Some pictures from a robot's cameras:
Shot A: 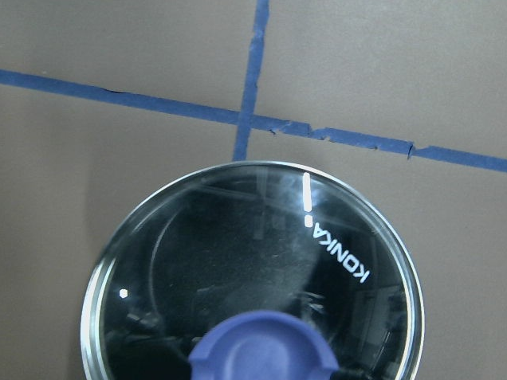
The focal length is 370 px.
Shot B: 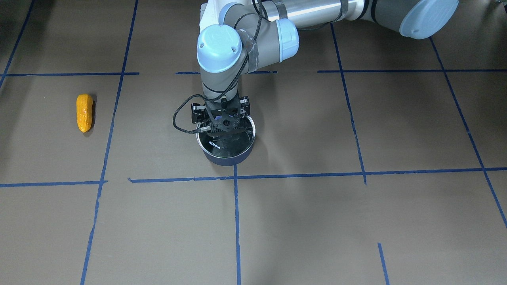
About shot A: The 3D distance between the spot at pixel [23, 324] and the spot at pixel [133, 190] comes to 13.0 centimeters.
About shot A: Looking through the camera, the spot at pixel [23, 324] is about 27.4 centimeters away.
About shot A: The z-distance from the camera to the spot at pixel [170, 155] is 27.1 centimeters.
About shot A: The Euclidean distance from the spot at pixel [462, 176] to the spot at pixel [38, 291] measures 33.0 centimeters.
